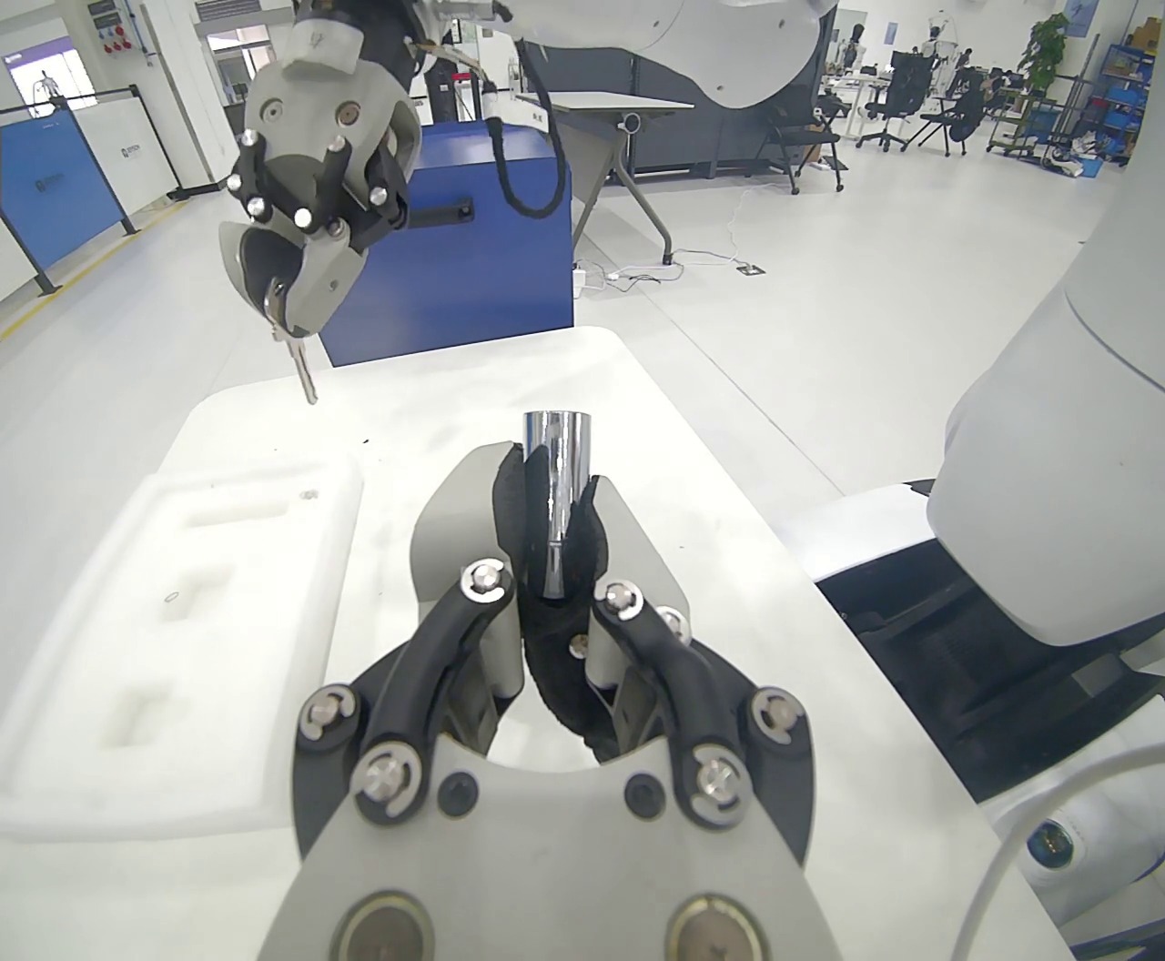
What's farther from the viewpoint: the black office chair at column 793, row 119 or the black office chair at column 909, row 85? The black office chair at column 909, row 85
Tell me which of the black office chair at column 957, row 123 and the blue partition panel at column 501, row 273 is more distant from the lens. The black office chair
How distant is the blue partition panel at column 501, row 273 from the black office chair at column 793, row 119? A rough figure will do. 4649 millimeters
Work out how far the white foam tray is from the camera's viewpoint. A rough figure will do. 271 millimeters
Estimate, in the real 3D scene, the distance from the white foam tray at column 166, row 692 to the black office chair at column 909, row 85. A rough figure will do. 7264 millimeters
